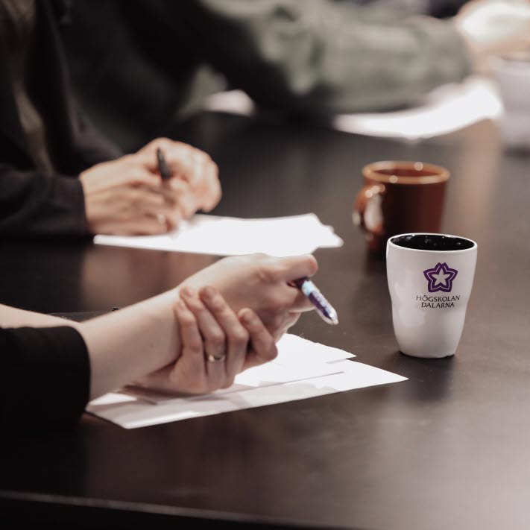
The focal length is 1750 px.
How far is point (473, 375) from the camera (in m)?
1.513
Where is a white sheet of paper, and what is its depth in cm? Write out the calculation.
Position in the image: (237, 400)
Edge pixels: (92, 412), (401, 376)
Apparent size = √((401 - 92)² + (412 - 376)²) = 311 px
Real size ≈ 25.5 cm
Depth = focal length · real size / apparent size = 1750 · 25.5 / 311 = 143.5 cm
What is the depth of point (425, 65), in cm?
285.3
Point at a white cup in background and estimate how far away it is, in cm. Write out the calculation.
Position in the image: (429, 291)
Edge pixels: (426, 356), (432, 233)
Apparent size = √((432 - 426)² + (356 - 233)²) = 123 px
Real size ≈ 10.7 cm
Depth = focal length · real size / apparent size = 1750 · 10.7 / 123 = 152.2 cm
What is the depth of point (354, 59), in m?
2.782
